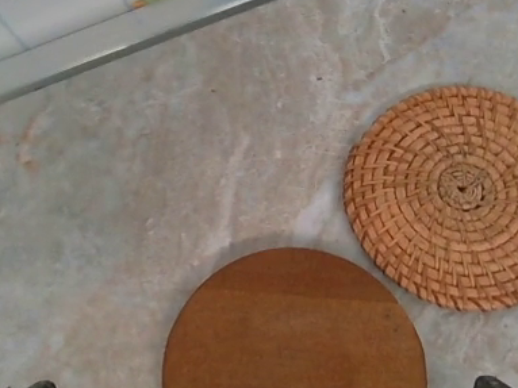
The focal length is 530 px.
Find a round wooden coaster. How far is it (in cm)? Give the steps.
Pixel: (294, 381)
Opposite edges: (161, 382), (426, 382)
Span in pixels = 426 − 161 = 265 px
Actual span ≈ 11.0 cm
Depth = focal length × actual span / span in pixels = 530 × 11.0 / 265 = 22.0 cm
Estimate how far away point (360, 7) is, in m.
0.281
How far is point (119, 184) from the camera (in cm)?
26.9
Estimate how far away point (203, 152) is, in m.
0.268
